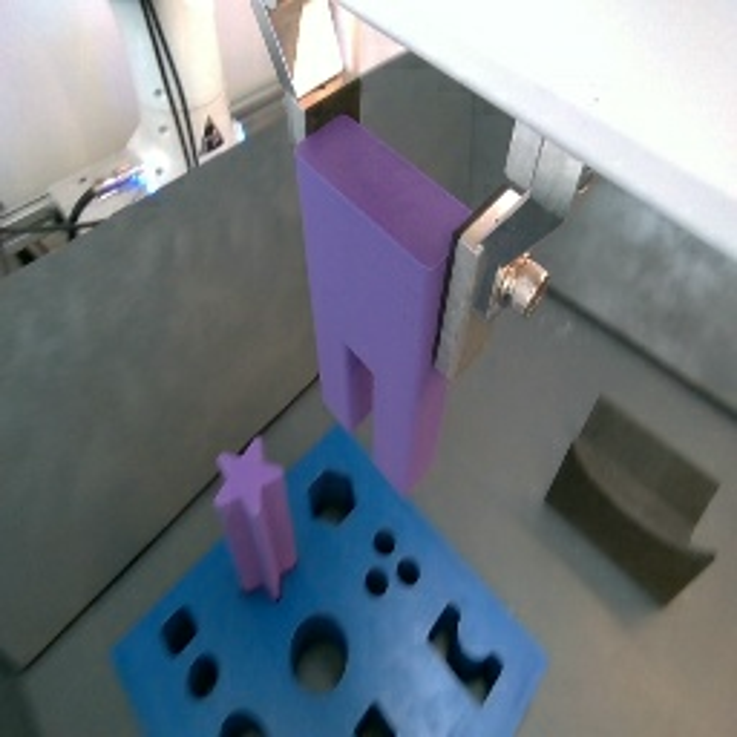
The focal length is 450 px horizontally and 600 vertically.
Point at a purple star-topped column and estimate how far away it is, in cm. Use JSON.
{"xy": [254, 519], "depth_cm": 27.4}
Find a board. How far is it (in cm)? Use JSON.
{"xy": [188, 649], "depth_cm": 32.7}
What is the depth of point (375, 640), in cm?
33.3
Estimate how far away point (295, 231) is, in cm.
50.7
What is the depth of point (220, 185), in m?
0.459
